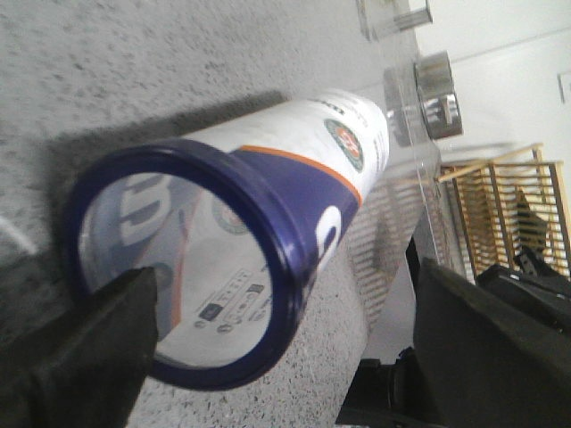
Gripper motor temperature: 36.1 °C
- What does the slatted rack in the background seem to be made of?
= It seems to be made of light-coloured wood.
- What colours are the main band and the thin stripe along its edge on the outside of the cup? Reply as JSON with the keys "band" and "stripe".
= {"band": "purple-blue", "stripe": "orange"}
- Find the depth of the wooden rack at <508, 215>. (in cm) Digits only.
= 119.2
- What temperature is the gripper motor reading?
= 36.1 °C
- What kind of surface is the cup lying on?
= It is lying on a grey, speckled countertop.
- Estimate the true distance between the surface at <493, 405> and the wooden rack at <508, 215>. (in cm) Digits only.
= 124.9
